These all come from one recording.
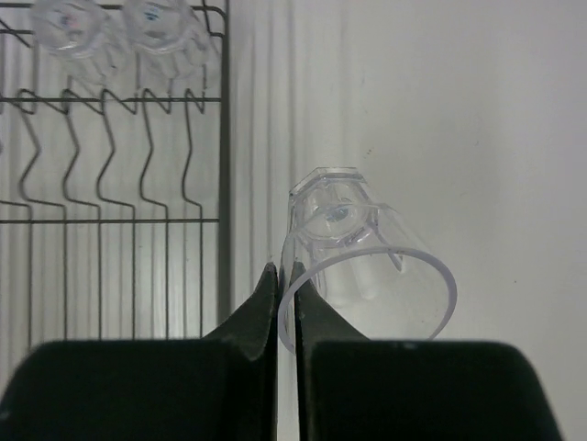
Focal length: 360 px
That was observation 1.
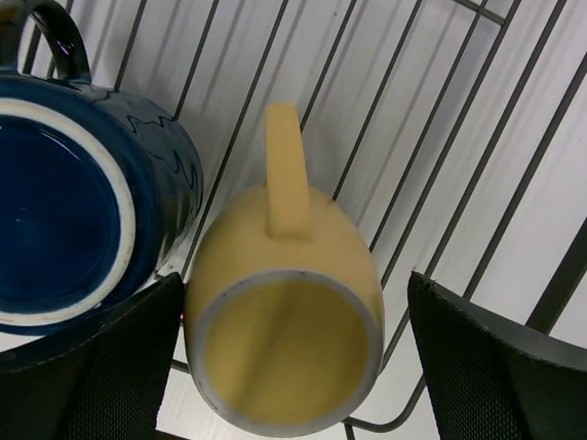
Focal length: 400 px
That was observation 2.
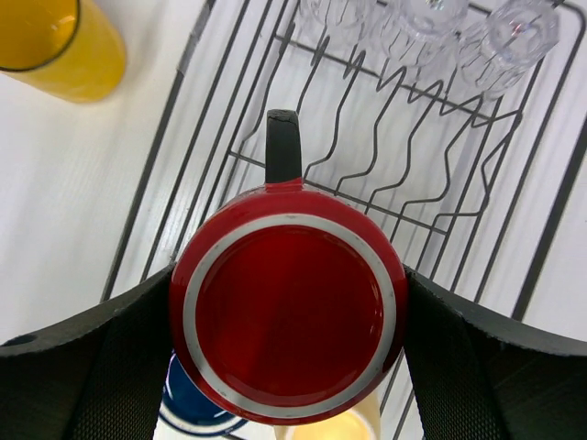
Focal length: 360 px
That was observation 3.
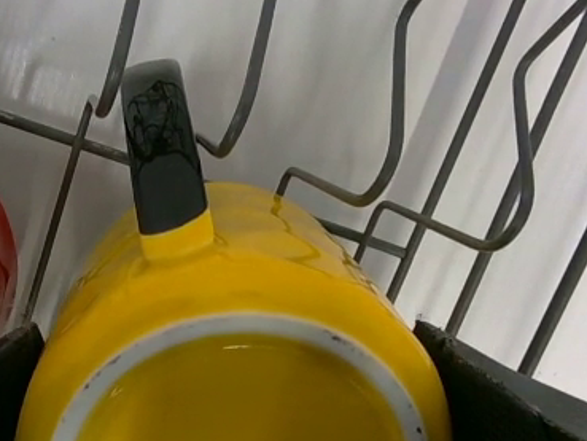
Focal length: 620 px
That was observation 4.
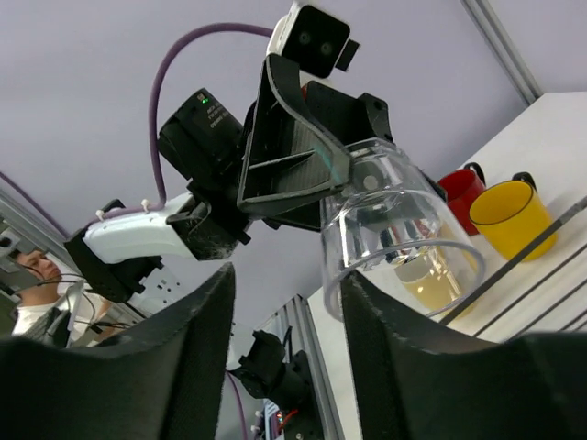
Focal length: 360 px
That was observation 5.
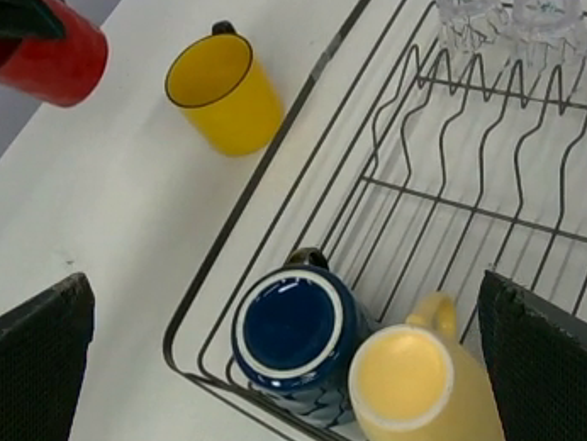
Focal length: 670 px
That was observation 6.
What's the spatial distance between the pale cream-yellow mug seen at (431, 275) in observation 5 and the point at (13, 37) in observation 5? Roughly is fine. Around 88cm, point to point.
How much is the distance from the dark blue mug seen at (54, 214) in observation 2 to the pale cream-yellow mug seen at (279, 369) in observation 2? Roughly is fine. They're about 8cm apart.
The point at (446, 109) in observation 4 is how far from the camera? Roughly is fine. The camera is 22cm from the point at (446, 109) in observation 4.
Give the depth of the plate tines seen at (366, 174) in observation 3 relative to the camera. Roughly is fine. The depth is 33cm.
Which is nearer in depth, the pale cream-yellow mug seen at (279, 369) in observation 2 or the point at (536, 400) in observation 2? The closer one is the point at (536, 400) in observation 2.
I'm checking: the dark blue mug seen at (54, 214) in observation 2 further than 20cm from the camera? no
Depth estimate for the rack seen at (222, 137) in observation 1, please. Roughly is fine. 34cm, roughly.
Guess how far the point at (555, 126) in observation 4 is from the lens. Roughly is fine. Close to 23cm.
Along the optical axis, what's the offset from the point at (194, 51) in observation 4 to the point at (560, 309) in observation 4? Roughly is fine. Just about 5cm.
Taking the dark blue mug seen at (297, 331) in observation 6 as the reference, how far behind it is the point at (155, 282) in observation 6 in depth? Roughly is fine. The gap is 20cm.
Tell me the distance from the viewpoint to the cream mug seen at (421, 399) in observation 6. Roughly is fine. Roughly 34cm.
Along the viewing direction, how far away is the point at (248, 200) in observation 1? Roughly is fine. The depth is 34cm.
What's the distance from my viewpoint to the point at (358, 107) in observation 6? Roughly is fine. 61cm.
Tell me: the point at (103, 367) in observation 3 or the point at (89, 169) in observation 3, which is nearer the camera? The closer one is the point at (103, 367) in observation 3.
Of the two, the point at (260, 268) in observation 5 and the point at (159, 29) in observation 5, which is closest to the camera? Pretty sure it's the point at (159, 29) in observation 5.
